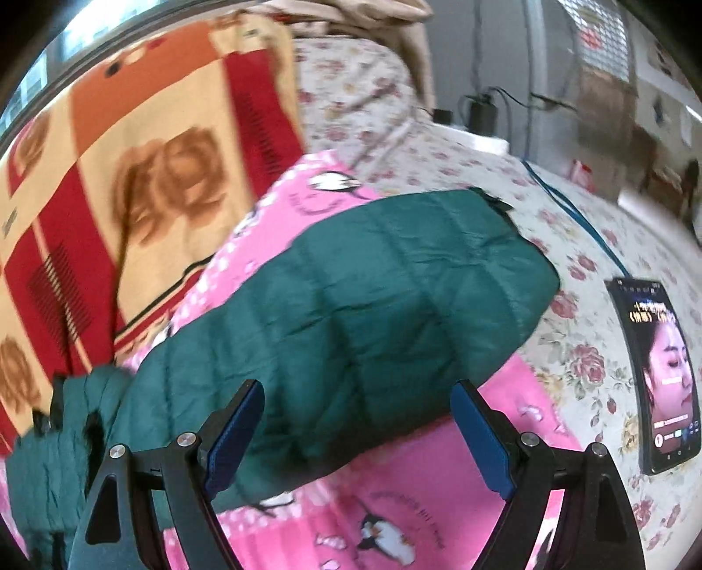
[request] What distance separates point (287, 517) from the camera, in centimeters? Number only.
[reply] 16.0
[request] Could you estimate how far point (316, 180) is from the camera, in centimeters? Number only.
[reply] 23.2
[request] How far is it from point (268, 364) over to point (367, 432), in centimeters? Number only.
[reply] 7.4
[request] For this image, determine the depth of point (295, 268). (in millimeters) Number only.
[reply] 176
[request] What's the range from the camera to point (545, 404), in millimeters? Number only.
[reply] 122
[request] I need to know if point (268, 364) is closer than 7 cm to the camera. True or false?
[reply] False
